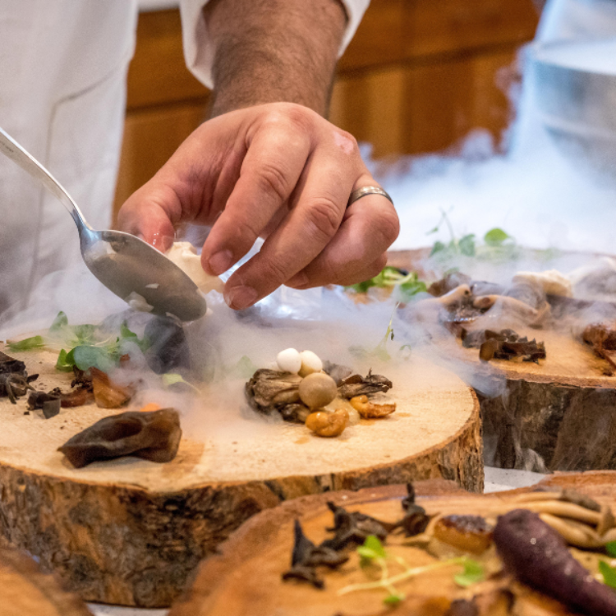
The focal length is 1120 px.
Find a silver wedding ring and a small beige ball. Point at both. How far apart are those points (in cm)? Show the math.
Silver wedding ring: at (367, 192), depth ~ 62.7 cm
Small beige ball: at (317, 389), depth ~ 55.9 cm
Difference in the image plane ~ 10.9 cm
Depth difference = 62.7 - 55.9 = 6.8 cm
Total distance = sqrt(difference in the image plane**2 + depth difference**2) = sqrt(10.9**2 + 6.8**2) = 12.8 cm
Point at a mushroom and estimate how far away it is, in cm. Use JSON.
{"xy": [371, 407], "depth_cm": 56.6}
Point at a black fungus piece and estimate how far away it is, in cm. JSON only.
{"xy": [127, 438], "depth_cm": 50.7}
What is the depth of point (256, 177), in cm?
57.6
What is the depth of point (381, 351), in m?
0.642
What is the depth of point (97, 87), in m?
0.810
